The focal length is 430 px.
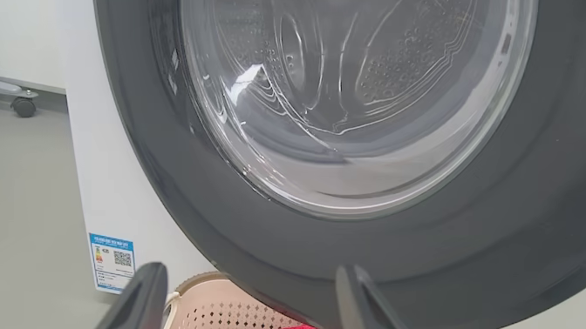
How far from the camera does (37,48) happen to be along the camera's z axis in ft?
3.550

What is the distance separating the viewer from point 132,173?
494 mm

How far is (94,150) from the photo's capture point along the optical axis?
19.29 inches

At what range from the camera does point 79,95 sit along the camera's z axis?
45.2 centimetres

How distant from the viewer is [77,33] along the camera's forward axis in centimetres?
41.5

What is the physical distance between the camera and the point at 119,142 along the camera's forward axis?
47.9 cm

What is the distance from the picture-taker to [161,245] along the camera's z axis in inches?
20.92

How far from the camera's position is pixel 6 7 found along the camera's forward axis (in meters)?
1.039
